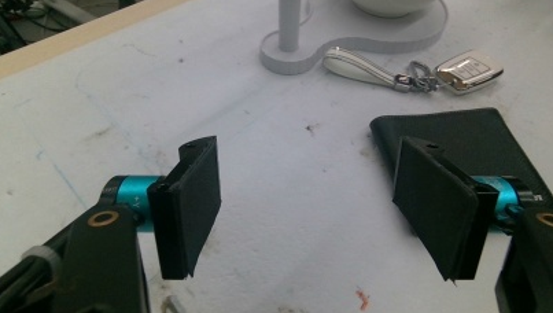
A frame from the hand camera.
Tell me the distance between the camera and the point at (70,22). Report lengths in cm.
141.6 cm

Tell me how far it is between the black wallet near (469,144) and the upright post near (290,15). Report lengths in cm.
19.0 cm

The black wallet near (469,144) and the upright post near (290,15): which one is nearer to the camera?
the black wallet

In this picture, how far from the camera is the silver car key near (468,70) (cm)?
28.9 cm

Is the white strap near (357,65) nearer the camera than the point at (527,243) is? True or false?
false

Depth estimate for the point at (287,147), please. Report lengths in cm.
24.9 cm

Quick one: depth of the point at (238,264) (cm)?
19.5 cm

